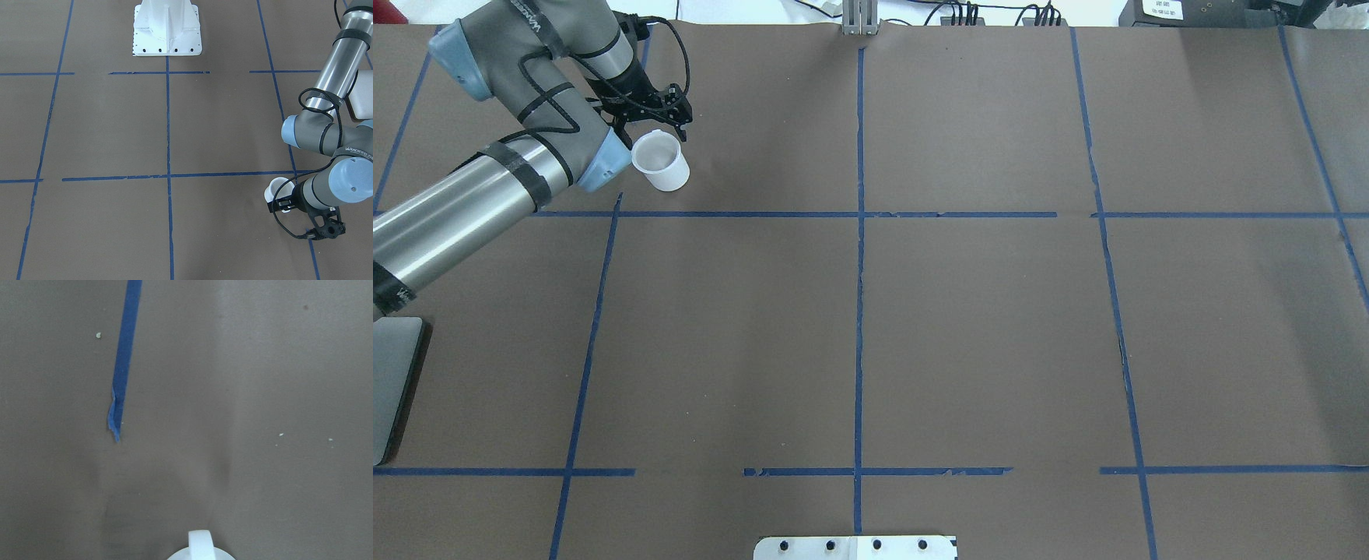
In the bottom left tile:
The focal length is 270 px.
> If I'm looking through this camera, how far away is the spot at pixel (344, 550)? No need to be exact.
The depth is 19 centimetres.
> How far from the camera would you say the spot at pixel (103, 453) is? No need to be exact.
It's roughly 19 centimetres from the lens.
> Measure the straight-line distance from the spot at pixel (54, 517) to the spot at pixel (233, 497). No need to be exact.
Roughly 13 centimetres.
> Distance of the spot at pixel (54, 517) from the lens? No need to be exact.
19 centimetres.
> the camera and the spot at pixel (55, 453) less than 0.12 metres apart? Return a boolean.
false
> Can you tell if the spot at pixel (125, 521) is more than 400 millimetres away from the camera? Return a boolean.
false
